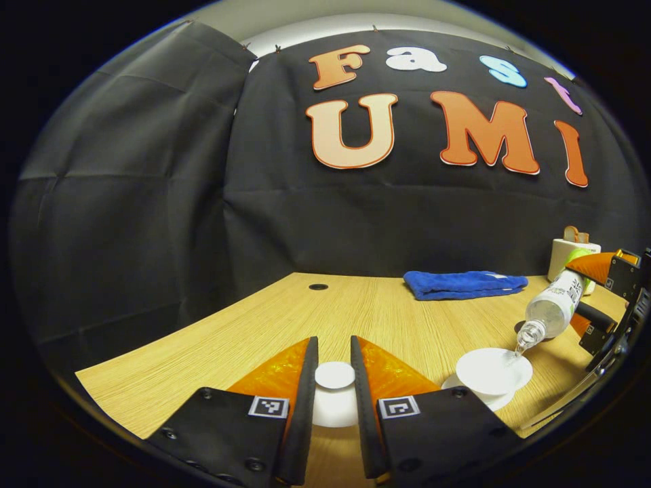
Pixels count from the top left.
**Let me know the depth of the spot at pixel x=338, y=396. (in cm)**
The camera is 8.1 cm from the spot at pixel x=338, y=396.

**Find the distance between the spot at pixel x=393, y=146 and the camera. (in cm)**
It's about 58.7 cm away.

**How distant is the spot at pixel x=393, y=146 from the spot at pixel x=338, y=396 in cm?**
About 69.2 cm apart.

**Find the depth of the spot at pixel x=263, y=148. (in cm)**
Depth: 69.4 cm.

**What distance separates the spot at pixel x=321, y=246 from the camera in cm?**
73.4 cm, roughly.

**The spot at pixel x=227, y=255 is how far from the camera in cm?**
The spot at pixel x=227, y=255 sits about 71.8 cm away.

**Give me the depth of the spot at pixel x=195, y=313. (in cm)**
The depth is 53.0 cm.

